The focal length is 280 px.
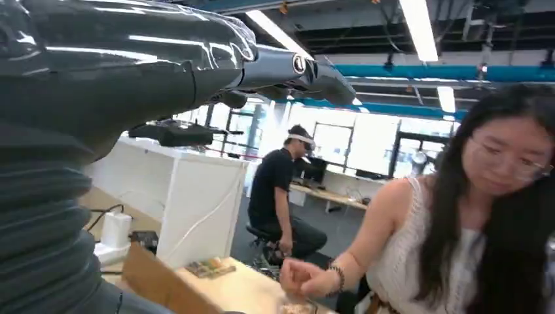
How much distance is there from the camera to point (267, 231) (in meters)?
2.02

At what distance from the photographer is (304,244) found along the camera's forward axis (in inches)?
78.51

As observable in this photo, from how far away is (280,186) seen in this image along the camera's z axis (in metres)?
1.94
